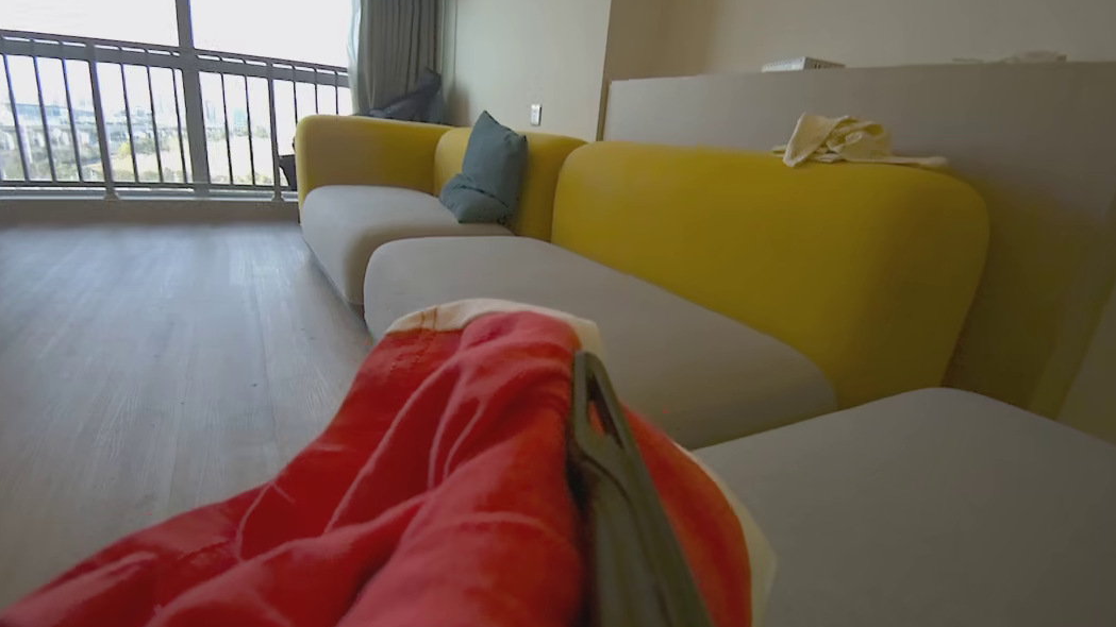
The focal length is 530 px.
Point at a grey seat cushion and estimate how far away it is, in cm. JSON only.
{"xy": [718, 383], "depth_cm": 74.2}
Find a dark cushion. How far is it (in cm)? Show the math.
Location: (487, 183)
Endpoints: (469, 221), (513, 131)
Apparent span = √((513 - 469)² + (221 - 131)²) = 100 px
Real span ≈ 32.8 cm
Distance = focal length × real span / apparent span = 530 × 32.8 / 100 = 173.8 cm
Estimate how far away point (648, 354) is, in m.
0.783
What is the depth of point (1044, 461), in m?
0.579
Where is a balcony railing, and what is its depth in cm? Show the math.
Location: (80, 119)
Endpoints: (137, 188), (149, 44)
Apparent span = √((149 - 137)² + (188 - 44)²) = 144 px
Real span ≈ 78.9 cm
Distance = focal length × real span / apparent span = 530 × 78.9 / 144 = 290.4 cm
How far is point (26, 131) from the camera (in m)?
2.618
